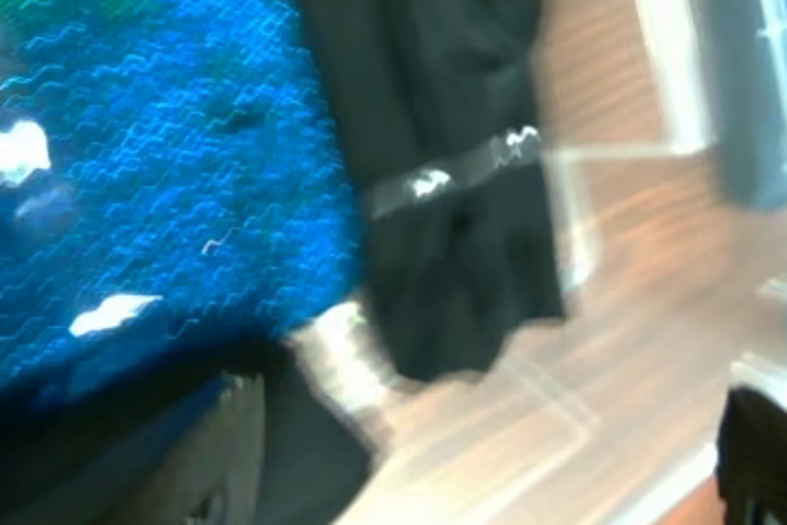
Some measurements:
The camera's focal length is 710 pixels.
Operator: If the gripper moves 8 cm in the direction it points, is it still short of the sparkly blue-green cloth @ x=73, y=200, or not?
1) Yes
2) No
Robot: 1)
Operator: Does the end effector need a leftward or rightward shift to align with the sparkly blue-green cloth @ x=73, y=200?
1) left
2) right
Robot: 1)
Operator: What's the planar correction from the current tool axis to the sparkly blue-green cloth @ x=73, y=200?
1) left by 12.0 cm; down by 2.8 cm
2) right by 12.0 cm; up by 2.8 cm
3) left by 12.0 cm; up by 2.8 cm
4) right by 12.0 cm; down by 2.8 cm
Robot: 1)
